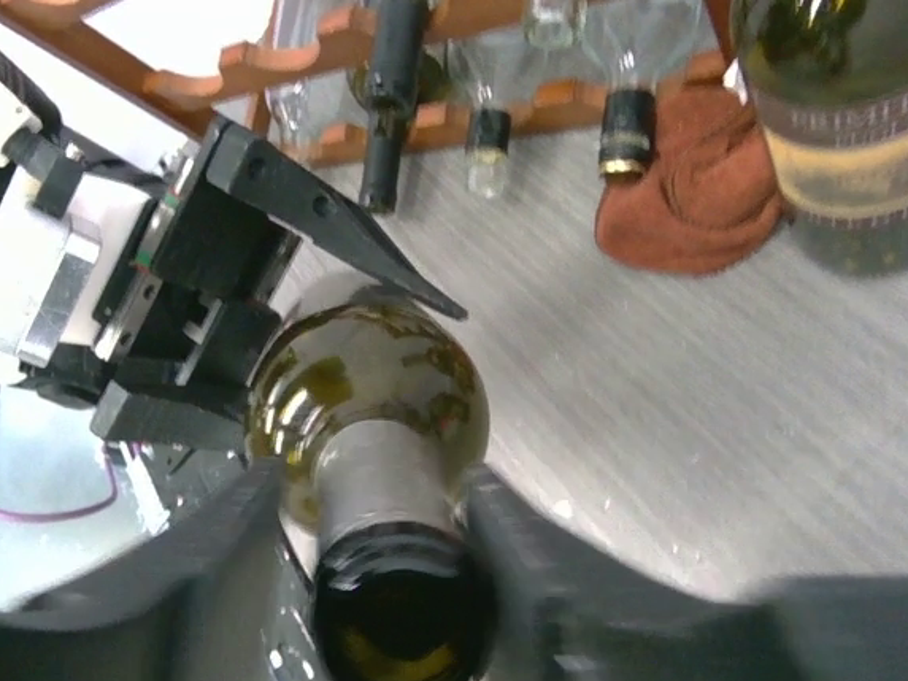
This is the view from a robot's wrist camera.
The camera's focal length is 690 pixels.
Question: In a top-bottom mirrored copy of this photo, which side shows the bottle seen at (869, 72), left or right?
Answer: Right.

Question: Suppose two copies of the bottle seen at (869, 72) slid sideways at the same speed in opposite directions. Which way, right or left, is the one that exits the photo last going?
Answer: Left.

